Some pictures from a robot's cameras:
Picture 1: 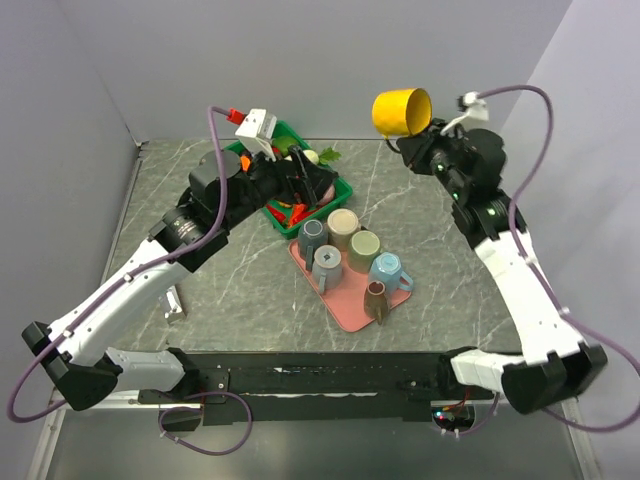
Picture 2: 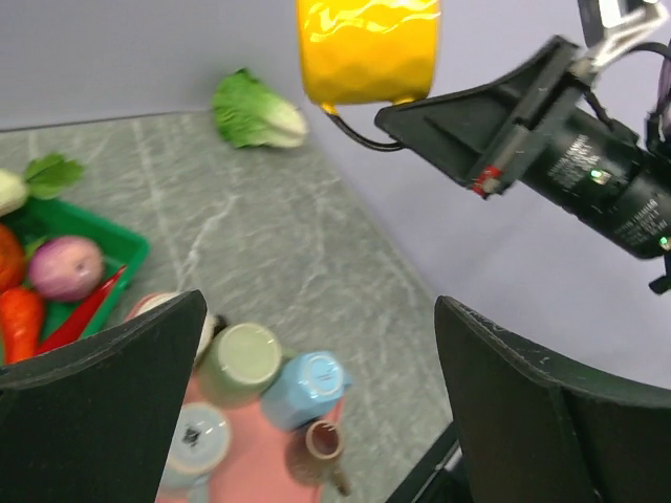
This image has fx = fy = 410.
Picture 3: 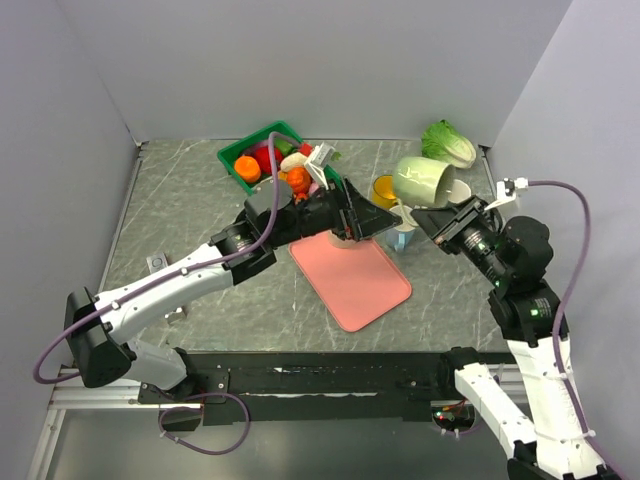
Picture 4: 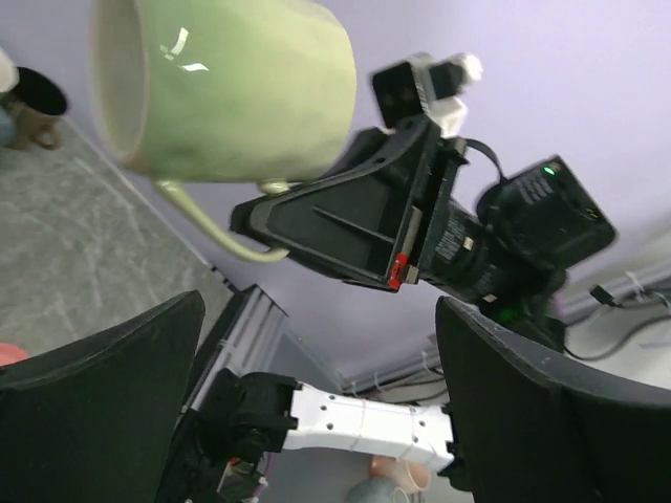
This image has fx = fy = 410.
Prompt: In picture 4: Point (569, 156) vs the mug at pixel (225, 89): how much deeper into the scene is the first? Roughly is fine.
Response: 447 mm behind.

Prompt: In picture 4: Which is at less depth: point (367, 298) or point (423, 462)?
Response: Point (423, 462) is closest.

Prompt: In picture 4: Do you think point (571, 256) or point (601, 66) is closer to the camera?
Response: Point (571, 256) is closest.

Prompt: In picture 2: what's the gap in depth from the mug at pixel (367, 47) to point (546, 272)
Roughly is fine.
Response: About 448 mm further away.

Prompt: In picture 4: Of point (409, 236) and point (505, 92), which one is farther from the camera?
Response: I'd go with point (505, 92).

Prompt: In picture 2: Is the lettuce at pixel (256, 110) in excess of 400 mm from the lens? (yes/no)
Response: Yes.

